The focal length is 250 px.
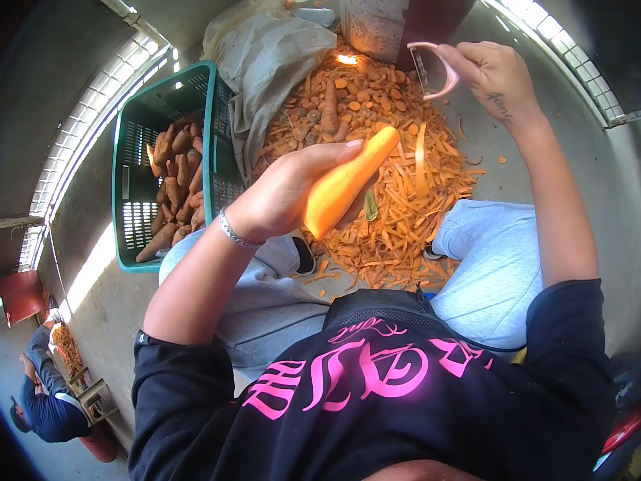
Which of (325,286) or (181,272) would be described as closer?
(181,272)

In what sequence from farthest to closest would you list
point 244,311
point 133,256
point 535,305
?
point 133,256
point 244,311
point 535,305

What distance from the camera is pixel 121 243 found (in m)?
0.508

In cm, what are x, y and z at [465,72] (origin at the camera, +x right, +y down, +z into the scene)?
(13.7, -16.6, 16.7)

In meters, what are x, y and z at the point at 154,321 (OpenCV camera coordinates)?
(-0.193, 0.091, 0.226)

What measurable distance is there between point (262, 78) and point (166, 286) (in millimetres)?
521

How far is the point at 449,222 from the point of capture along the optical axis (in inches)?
22.45

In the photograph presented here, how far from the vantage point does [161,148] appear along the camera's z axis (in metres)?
0.589

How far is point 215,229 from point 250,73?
0.525m

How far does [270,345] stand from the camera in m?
0.338

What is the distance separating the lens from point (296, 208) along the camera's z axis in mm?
183

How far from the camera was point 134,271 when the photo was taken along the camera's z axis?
1.615 ft

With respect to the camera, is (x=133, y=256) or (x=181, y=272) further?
(x=133, y=256)

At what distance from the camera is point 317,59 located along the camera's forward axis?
0.555m

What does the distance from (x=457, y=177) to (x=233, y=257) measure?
2.266ft

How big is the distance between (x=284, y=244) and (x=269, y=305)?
9.87 inches

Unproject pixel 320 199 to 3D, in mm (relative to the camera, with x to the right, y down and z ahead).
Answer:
(0, -30, 179)

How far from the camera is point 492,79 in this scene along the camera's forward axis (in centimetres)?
15.3

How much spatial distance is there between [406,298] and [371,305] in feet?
0.197

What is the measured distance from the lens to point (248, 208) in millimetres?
185

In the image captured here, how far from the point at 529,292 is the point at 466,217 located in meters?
0.294

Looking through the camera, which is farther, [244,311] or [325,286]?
[325,286]

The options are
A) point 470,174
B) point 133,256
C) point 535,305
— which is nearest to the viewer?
point 535,305
